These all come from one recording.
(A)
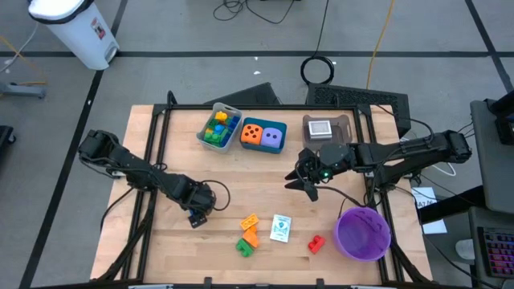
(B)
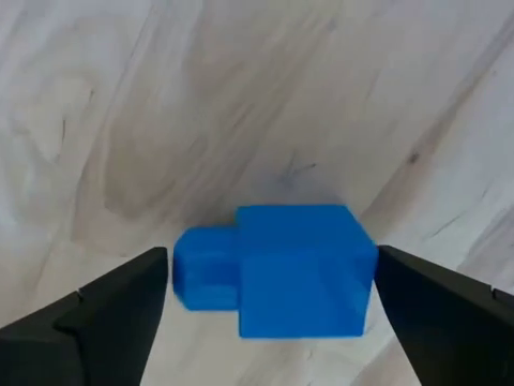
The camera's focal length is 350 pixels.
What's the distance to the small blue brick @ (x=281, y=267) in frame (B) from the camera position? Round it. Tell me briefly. Depth: 4 in.
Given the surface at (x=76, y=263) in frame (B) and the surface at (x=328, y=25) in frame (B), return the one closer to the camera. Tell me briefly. The surface at (x=328, y=25) in frame (B) is nearer.
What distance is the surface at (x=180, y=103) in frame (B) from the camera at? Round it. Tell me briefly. 4 in, roughly.
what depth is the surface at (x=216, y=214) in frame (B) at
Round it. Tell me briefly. Estimated at 5 in.
